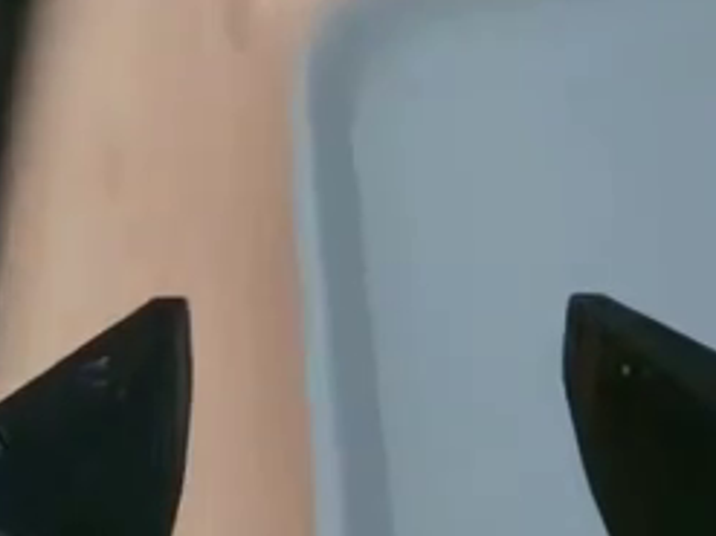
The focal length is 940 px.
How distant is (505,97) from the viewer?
1.300 ft

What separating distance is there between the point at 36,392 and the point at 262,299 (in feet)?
1.006

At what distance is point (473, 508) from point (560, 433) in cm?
3.9

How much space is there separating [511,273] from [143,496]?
28.8 cm

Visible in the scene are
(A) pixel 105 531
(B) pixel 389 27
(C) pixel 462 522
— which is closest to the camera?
(A) pixel 105 531

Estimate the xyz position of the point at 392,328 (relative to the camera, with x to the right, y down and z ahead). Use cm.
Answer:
(1.3, 2.3, 36.5)

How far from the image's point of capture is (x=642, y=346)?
93 millimetres

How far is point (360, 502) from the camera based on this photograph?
32.2 cm

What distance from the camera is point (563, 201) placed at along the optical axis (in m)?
0.370

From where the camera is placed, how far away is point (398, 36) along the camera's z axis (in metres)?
0.423

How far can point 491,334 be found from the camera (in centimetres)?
35.4

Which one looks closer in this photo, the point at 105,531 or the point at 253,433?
the point at 105,531

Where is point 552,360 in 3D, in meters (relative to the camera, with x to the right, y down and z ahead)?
(0.069, 0.032, 0.344)

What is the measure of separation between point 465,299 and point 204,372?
10.8cm

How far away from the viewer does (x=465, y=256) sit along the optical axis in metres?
0.370

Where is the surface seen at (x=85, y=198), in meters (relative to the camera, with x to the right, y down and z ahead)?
(-0.128, -0.033, 0.432)

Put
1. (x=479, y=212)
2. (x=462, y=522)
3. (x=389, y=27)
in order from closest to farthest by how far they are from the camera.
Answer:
(x=462, y=522) → (x=479, y=212) → (x=389, y=27)

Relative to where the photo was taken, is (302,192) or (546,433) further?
(302,192)

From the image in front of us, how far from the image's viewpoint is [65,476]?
0.217ft

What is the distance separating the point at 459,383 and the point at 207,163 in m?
0.156

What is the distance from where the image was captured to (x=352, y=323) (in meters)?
0.360

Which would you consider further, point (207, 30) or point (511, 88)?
point (207, 30)

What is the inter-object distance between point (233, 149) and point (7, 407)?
353mm
